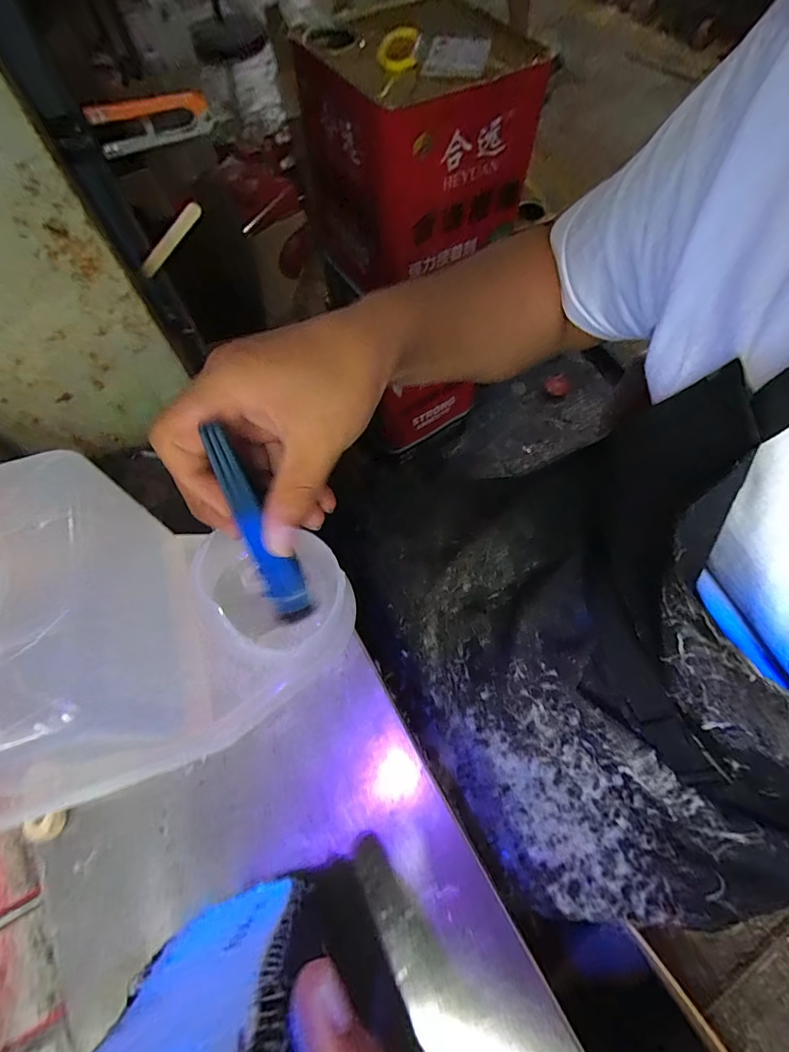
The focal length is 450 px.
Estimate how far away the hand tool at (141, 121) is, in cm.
26.6
